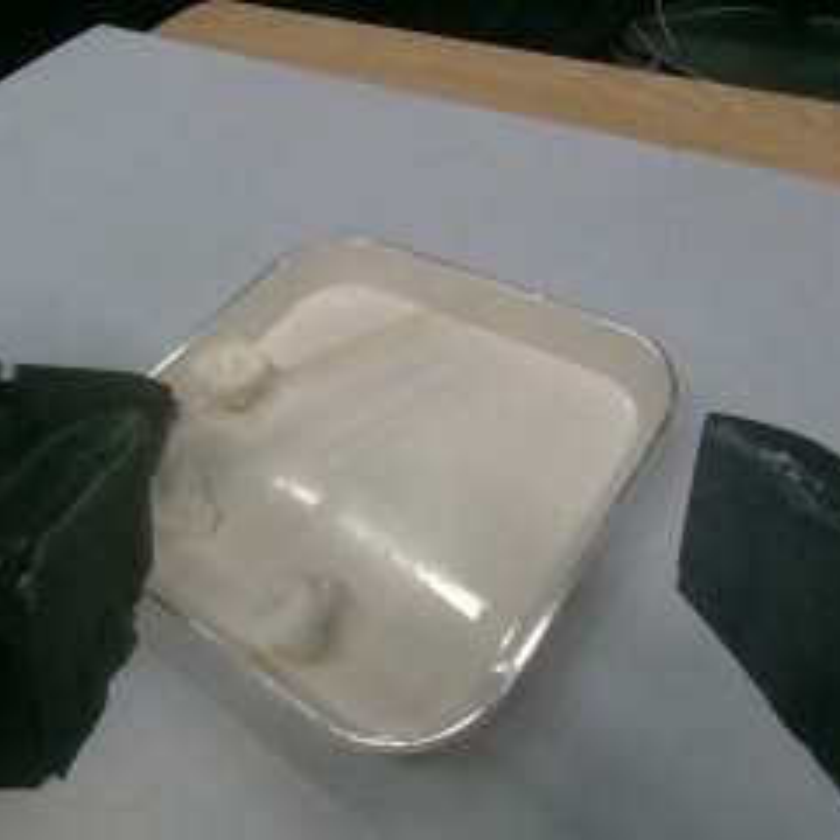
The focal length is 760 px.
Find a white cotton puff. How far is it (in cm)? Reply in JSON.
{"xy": [288, 628], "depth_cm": 20.4}
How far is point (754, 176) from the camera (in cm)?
30.5
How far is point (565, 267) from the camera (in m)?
0.287
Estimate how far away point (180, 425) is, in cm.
26.4
